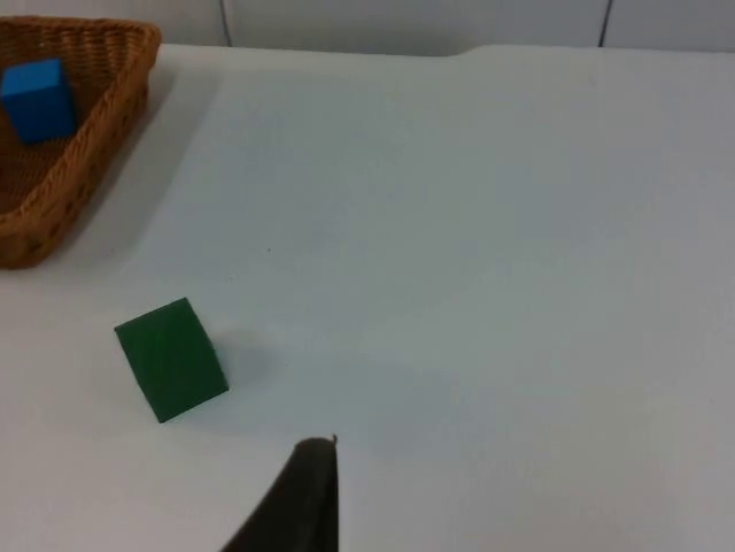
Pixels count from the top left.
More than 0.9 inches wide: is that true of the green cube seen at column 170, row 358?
Yes

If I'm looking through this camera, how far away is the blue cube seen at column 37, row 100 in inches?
24.3

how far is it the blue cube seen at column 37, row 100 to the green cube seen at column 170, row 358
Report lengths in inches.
12.8

